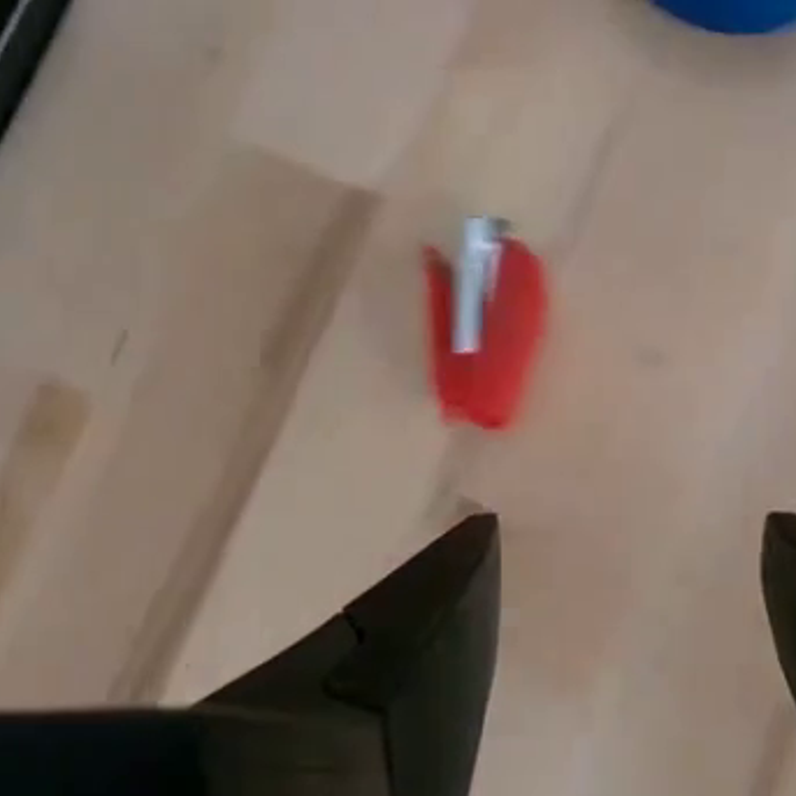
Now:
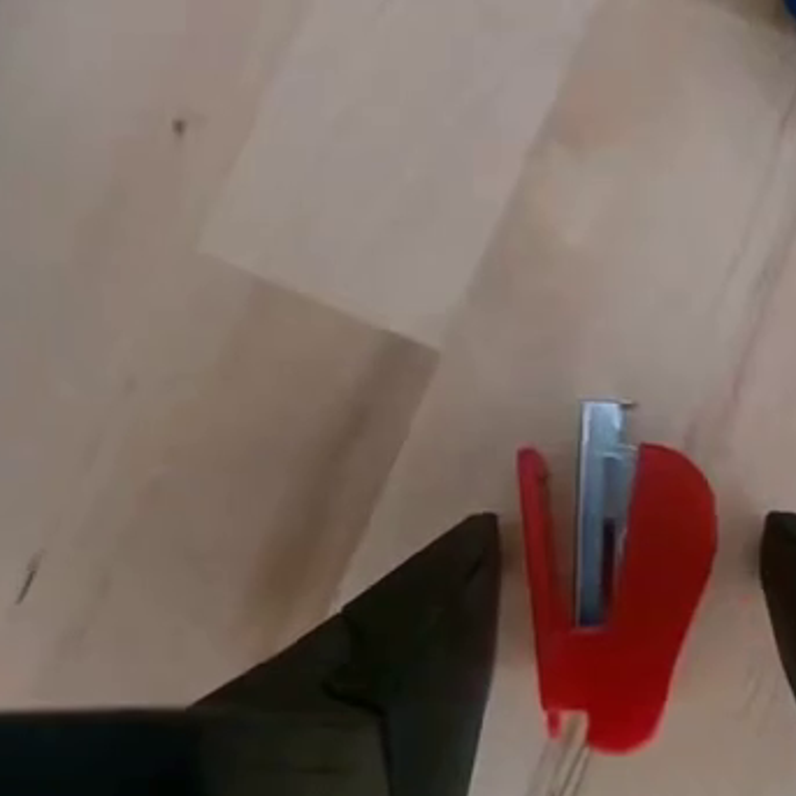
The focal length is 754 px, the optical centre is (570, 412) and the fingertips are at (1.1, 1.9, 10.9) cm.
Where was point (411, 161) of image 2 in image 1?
[366, 73]
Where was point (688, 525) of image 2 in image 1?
[534, 296]
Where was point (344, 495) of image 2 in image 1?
[318, 297]
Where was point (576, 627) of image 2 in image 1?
[459, 349]
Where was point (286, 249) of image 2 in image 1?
[283, 134]
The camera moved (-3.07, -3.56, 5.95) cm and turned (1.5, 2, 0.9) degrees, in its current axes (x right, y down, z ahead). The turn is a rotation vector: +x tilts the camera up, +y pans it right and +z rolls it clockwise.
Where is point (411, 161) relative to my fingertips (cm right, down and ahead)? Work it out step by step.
Same point in image 1: (366, 73)
Lens distortion: small
Without the rotation = (366, 73) rotated by (-1.5, -2, -0.9) degrees = (335, 97)
Disparity in x = 335 − 411 = -76 px
Pixels from centre = 335 − 570 = -235 px
Depth = (focal length × move right − pixels from centre × move ahead) ÷ disparity = (754 × (-3.07) − (-235) × 5.95) ÷ (-76) = (-2314.78 − (-1398.25)) ÷ (-76) = -916.53 ÷ (-76) = 12.1 cm
Right of the camera = (x − centre x) × depth ÷ focal length = (411 − 570) × 12.1 ÷ 754 = -2.6 cm
Down from the camera = (y − centre y) × depth ÷ focal length = (161 − 412) × 12.1 ÷ 754 = -4.0 cm
Offset = (right, down, depth) − fingertips = (-2.6, -4.0, 12.1) − (1.1, 1.9, 10.9) = (-3.7, -5.9, 1.2) cm
Between the fingers? no
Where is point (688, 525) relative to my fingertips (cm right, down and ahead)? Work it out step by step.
Same point in image 1: (534, 296)
Lens distortion: small
Without the rotation = (534, 296) rotated by (-1.5, -2, -0.9) degrees = (506, 317)
Disparity in y = 317 − 525 = -208 px
Pixels from centre = 317 − 412 = -95 px
Depth = (focal length × move down − pixels from centre × move ahead) ÷ disparity = (754 × (-3.56) − (-95) × 5.95) ÷ (-208) = (-2684.24 − (-565.25)) ÷ (-208) = -2118.99 ÷ (-208) = 10.2 cm
Right of the camera = (x − centre x) × depth ÷ focal length = (688 − 570) × 10.2 ÷ 754 = 1.6 cm
Down from the camera = (y − centre y) × depth ÷ focal length = (525 − 412) × 10.2 ÷ 754 = 1.5 cm
Offset = (right, down, depth) − fingertips = (1.6, 1.5, 10.2) − (1.1, 1.9, 10.9) = (0.5, -0.4, -0.7) cm
Between the fingers? yes
